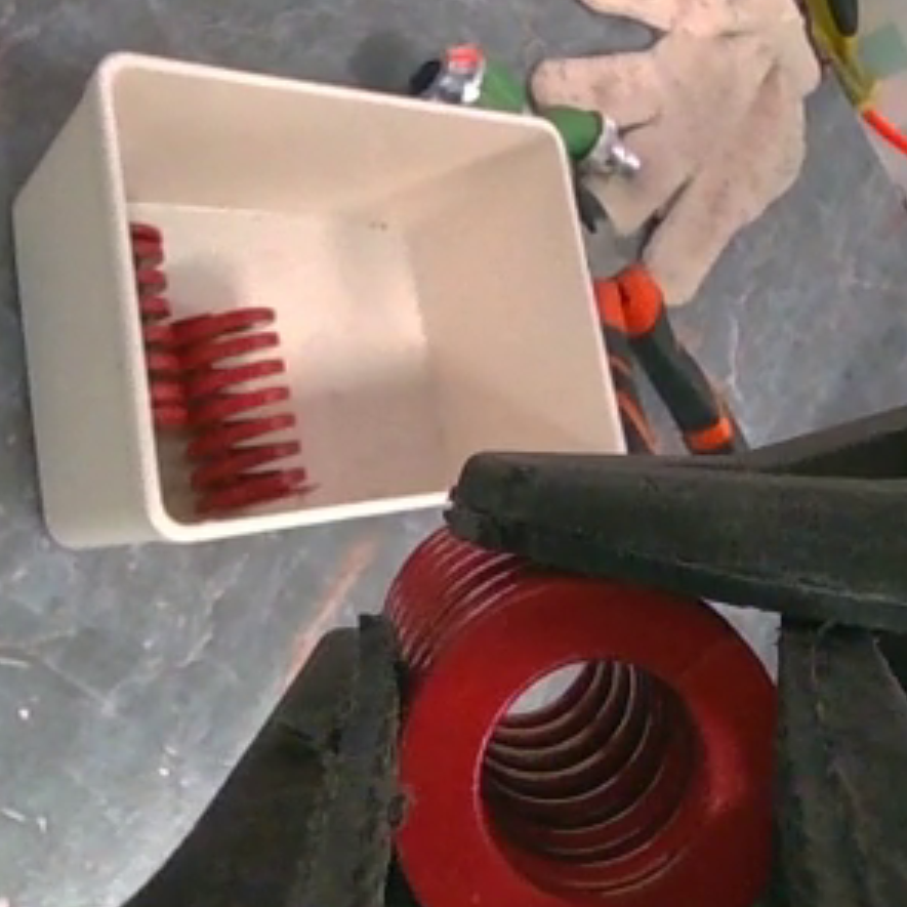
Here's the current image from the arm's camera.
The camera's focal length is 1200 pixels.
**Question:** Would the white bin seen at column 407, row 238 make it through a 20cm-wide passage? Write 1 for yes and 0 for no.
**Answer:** 1

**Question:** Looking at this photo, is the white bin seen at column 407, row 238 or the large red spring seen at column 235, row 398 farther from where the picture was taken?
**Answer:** The white bin.

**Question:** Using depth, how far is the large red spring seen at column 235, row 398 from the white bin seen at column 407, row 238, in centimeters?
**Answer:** Roughly 9.6cm.

